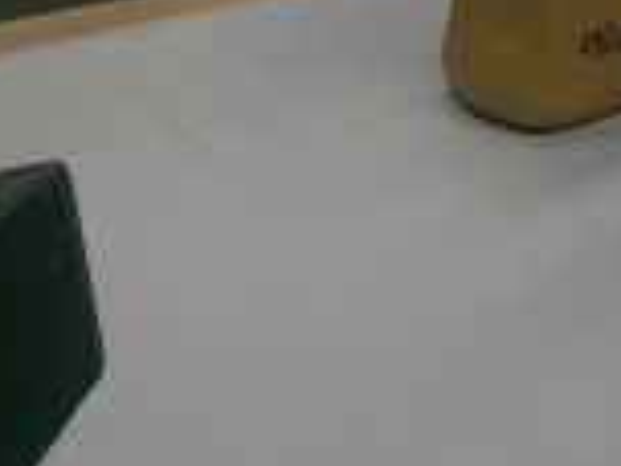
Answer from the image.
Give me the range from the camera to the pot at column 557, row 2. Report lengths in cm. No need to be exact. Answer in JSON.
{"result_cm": 29}
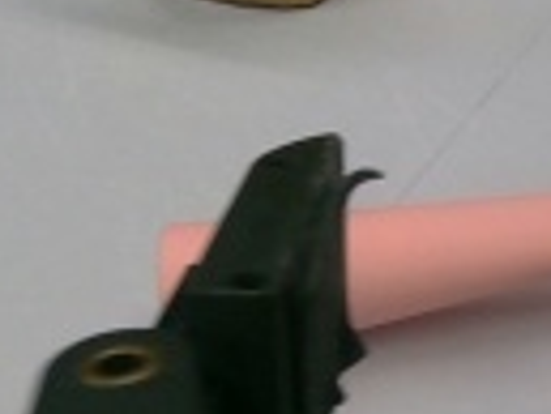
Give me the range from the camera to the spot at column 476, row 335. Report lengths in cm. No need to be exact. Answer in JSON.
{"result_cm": 19}
